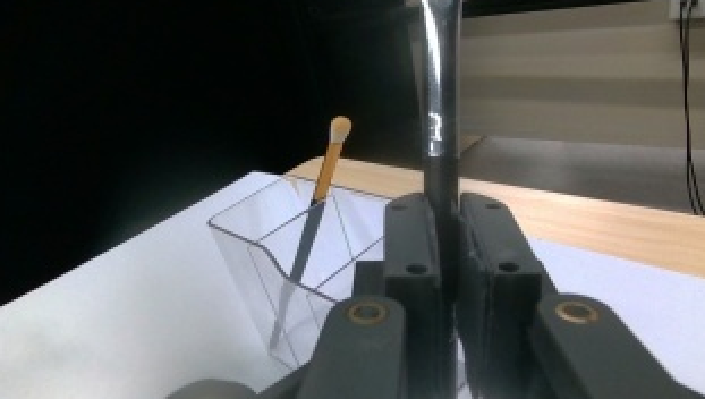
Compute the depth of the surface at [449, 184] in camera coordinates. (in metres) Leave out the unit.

0.089

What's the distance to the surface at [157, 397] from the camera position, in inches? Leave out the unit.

12.4

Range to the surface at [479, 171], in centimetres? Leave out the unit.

194.8

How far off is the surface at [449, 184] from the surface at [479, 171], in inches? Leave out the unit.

75.9

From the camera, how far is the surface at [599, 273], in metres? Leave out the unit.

0.304

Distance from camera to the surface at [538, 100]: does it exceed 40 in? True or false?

true

